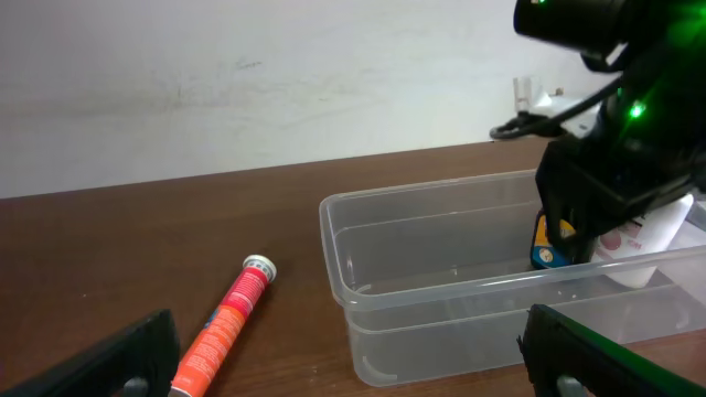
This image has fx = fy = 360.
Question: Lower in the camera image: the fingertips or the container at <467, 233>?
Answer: The fingertips are lower in the camera image.

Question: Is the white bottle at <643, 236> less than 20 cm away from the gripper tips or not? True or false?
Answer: false

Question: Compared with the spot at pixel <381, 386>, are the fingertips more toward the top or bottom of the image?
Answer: The fingertips are closer to the top edge than the spot at pixel <381, 386>.

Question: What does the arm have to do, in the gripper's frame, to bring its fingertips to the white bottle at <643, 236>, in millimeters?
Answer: It's 239 mm to the right, 84 mm down and 179 mm forward.

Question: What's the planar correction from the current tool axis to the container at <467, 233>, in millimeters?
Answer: The sideways and vertical offset from the gripper's axis to the container at <467, 233> is 111 mm to the right and 112 mm down.

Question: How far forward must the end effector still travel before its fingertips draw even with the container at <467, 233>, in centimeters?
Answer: Close to 23.2 cm.

